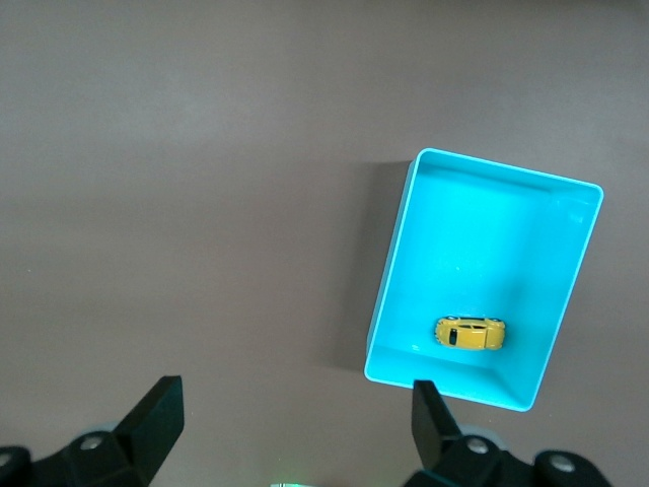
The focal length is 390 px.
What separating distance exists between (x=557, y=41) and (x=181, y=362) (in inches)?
29.81

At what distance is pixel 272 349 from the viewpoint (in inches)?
25.36

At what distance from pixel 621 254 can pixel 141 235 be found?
74.7 cm

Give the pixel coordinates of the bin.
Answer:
(390, 273)

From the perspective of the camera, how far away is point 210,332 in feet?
2.11

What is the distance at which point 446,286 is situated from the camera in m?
0.62

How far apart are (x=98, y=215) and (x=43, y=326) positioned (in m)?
0.22

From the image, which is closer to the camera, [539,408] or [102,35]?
[102,35]

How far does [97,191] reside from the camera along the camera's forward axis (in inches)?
24.10

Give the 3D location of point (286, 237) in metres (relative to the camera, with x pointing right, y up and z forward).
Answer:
(-0.063, 0.011, 0.613)

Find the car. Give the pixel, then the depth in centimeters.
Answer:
(470, 334), 59.1 centimeters

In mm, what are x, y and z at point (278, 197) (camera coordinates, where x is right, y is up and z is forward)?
(-75, 73, 603)

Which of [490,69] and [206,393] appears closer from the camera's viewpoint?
[490,69]

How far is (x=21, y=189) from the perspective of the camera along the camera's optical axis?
0.62m

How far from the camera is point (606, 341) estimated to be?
2.034 feet

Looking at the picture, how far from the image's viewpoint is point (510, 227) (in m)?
0.60

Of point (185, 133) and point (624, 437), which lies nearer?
point (185, 133)

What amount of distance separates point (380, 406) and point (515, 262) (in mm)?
320

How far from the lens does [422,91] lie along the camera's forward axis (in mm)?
570
